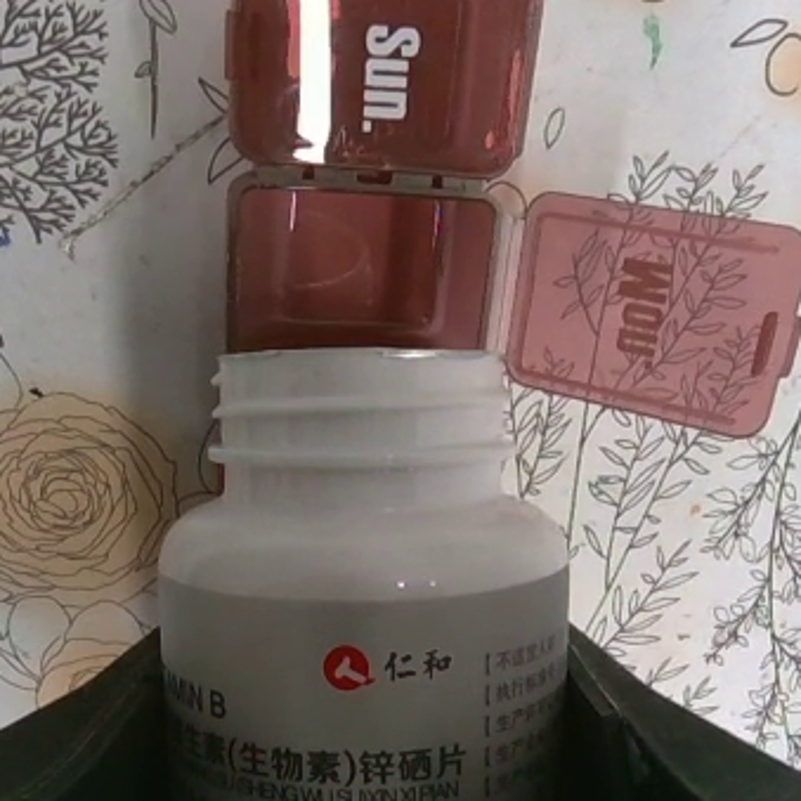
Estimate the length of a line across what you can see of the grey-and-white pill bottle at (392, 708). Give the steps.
Physical span ≈ 4.5 cm
Opposite edges: (168, 708), (561, 708)
Span in pixels = 561 − 168 = 393 px
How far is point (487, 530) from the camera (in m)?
0.10
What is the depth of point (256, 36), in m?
0.11
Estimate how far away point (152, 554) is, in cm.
16.6
